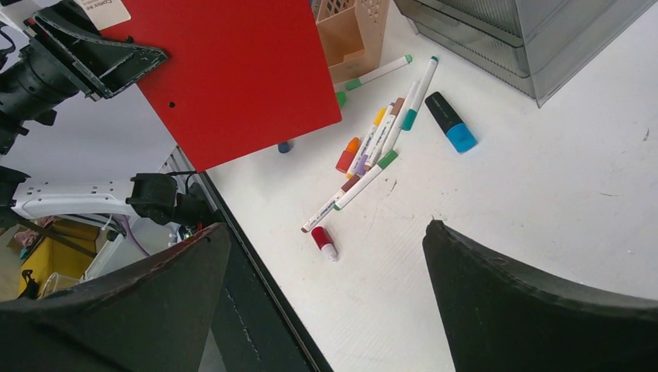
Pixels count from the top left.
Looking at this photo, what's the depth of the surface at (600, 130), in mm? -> 342 mm
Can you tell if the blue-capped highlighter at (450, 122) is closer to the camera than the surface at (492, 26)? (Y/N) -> N
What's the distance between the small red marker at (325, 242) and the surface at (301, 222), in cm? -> 7.9 cm
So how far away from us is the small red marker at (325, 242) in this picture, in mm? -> 484 mm
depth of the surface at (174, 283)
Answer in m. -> 0.095 m
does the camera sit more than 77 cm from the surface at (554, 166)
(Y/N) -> N
